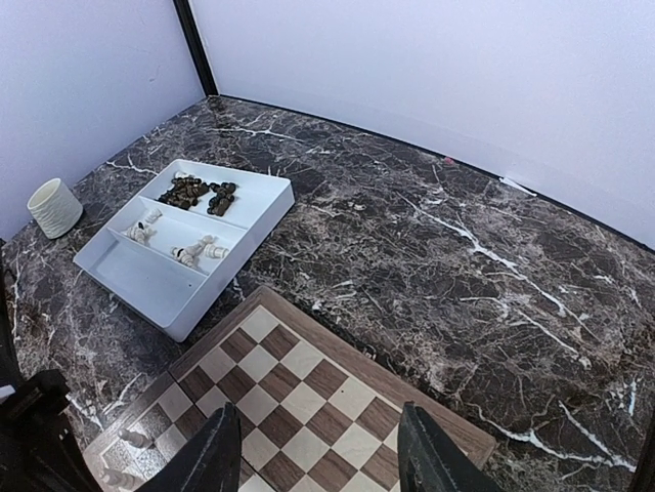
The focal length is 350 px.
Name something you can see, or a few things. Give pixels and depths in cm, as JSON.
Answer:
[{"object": "cream ribbed mug", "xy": [53, 207], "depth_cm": 53.7}, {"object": "white divided tray", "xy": [154, 292], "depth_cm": 43.3}, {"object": "board", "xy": [307, 390], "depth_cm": 29.6}]

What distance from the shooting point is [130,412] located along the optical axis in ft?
0.975

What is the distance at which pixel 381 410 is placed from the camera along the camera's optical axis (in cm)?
27.3

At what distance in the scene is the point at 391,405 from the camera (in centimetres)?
27.4

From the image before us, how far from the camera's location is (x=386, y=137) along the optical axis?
625mm

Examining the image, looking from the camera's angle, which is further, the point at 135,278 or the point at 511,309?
the point at 135,278

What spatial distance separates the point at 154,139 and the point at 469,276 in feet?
2.495

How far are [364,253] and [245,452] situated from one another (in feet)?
0.863

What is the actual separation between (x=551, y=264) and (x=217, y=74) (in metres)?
0.925

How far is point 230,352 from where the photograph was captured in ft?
1.093

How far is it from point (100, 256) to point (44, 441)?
40.9 centimetres

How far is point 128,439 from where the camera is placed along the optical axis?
27.7 cm

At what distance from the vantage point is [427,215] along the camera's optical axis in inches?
17.75

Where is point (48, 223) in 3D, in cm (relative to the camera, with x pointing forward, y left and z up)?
(54.6, 52.7, 4.5)

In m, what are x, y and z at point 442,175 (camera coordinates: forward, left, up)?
(0.502, -0.188, 0.107)

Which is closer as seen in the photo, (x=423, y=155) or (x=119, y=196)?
(x=423, y=155)

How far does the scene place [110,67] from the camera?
27.65 inches

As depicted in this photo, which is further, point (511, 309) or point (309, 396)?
point (511, 309)
